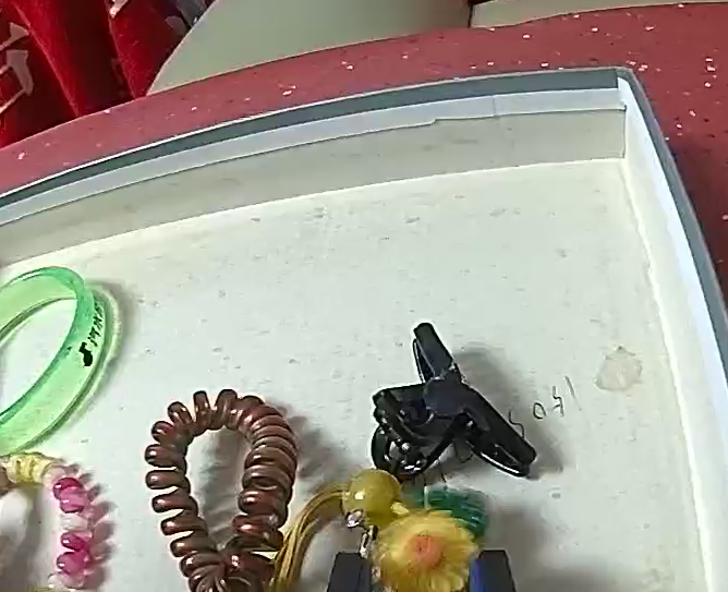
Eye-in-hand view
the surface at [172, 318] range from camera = 21.5 cm
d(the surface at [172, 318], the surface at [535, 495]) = 13.0 cm
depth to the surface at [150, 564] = 15.7 cm
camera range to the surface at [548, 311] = 17.7 cm
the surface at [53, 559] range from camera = 16.5 cm
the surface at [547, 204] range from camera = 20.5 cm
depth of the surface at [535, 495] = 14.3 cm
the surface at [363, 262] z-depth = 20.8 cm
